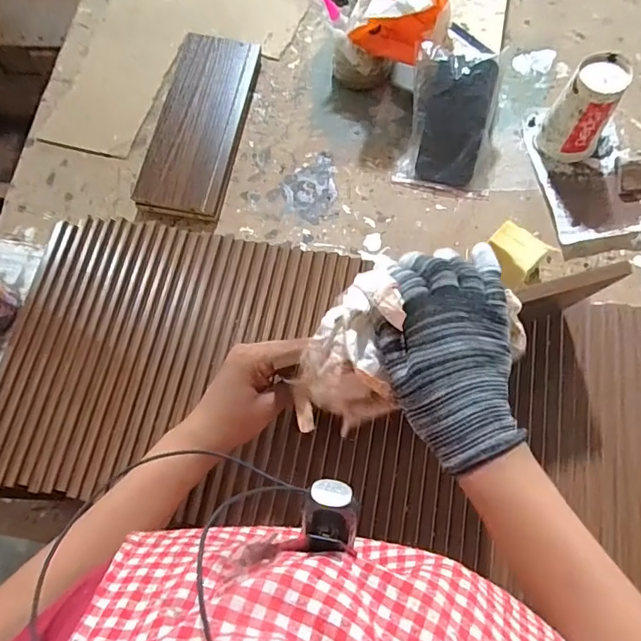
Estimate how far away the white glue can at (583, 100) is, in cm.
63.0
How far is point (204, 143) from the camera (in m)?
0.694
